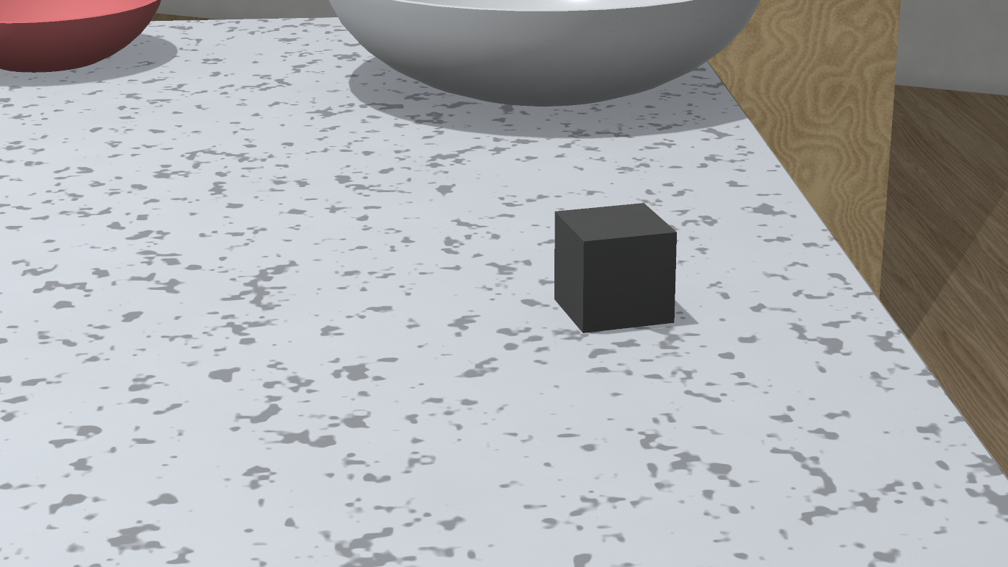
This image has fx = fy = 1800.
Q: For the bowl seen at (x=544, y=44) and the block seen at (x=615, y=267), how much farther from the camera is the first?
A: ~176 millimeters.
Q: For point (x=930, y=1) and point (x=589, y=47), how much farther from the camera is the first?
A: ~3423 millimeters.
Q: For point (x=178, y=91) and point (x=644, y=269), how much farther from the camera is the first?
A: ~261 millimeters.
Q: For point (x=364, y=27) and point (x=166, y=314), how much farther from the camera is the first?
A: ~192 millimeters.
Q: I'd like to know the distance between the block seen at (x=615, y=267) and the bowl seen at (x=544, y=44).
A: ~196 millimeters.
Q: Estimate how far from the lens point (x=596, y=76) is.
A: ~701 millimeters.
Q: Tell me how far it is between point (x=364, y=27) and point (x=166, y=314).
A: ~226 millimeters.
